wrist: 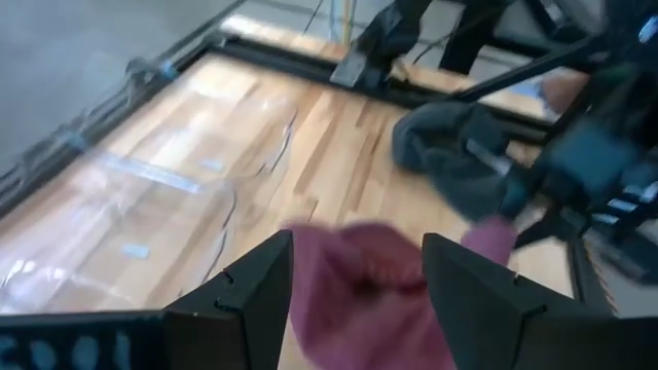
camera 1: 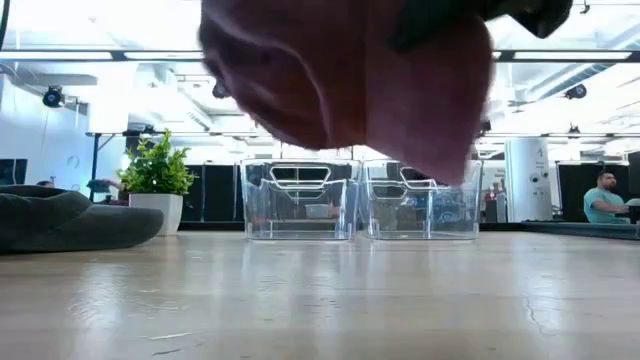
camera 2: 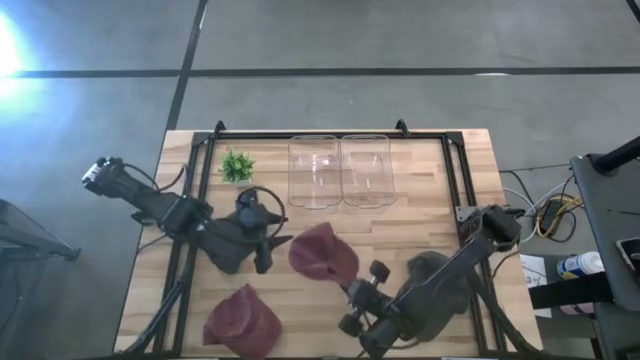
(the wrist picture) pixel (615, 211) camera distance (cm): 24.6
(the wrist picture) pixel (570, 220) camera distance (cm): 25.7
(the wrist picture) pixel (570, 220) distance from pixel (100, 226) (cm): 51.2
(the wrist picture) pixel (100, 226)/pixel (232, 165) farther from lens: pixel (232, 165)
